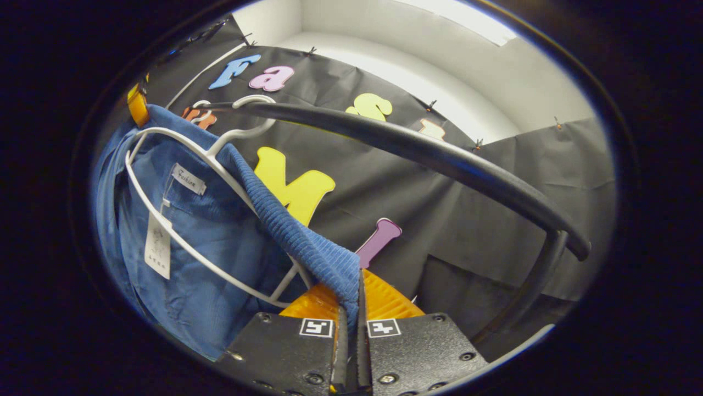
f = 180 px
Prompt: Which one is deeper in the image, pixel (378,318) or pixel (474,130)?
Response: pixel (474,130)

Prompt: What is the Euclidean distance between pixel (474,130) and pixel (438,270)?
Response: Straight line: 45.5 inches.

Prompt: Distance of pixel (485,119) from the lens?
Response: Maybe 48.1 inches.

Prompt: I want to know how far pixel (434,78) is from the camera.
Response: 42.6 inches.

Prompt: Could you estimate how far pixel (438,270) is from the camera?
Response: Pixel (438,270) sits about 24.2 inches away.

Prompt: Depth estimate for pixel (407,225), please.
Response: 28.9 inches or so.

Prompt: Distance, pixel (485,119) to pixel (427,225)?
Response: 62.6 inches or so.

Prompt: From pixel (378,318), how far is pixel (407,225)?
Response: About 27.7 inches, straight-line.

